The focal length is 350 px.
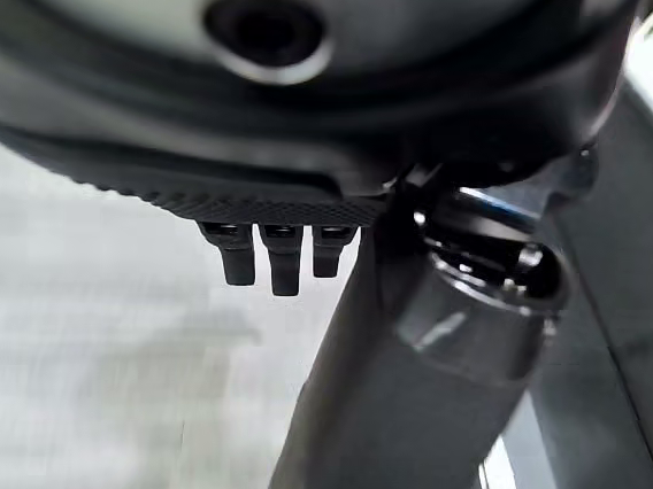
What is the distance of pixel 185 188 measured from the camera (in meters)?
0.076

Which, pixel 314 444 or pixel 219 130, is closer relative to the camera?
pixel 219 130

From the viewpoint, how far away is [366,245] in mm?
96

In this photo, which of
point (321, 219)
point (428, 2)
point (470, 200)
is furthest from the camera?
point (321, 219)

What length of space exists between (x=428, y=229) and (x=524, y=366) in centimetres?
3.8

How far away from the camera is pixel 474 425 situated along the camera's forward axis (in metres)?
0.081

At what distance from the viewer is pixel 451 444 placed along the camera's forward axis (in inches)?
3.35

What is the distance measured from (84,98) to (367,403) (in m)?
0.088

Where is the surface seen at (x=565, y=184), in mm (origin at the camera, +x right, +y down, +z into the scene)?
(52, -13, 75)

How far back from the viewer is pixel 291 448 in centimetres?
11.7

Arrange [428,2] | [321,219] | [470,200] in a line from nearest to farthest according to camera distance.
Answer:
1. [428,2]
2. [470,200]
3. [321,219]

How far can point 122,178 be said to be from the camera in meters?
0.072

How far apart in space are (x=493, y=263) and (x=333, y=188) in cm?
4.0

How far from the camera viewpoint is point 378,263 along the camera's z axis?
8.9 centimetres

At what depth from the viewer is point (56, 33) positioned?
50 mm

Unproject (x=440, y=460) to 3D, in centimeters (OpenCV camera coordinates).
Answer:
(3.0, 5.7, 8.7)

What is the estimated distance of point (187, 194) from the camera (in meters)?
0.080

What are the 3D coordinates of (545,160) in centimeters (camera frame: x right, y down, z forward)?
(4.4, -1.7, 7.0)

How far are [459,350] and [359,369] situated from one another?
1.08 inches

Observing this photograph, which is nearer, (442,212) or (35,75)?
(35,75)

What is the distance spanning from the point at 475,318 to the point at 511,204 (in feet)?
0.087

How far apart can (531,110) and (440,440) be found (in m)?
0.078

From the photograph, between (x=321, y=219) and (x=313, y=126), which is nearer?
(x=313, y=126)
